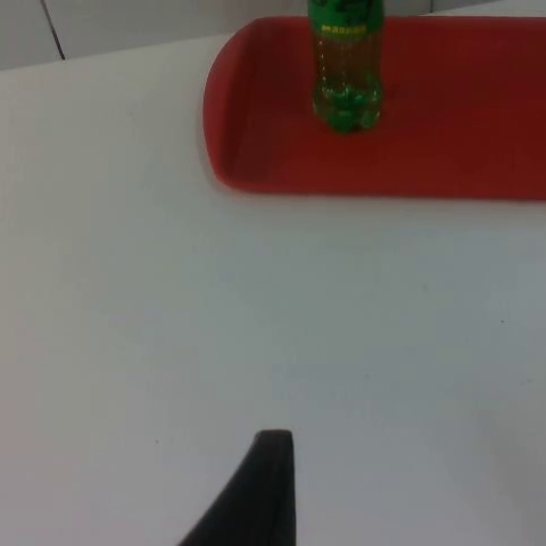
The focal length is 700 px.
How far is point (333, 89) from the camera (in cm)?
59.1
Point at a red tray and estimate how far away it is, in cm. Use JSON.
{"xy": [511, 108], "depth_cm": 63.2}
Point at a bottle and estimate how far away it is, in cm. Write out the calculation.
Position in the image: (347, 25)
Endpoints: (316, 65), (379, 65)
Apparent size = 379 - 316 = 63 px
Actual size: about 5.2 cm
Distance = focal length * actual size / apparent size = 700 * 5.2 / 63 = 57.8 cm
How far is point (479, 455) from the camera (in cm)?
42.6
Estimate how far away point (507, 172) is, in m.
0.58
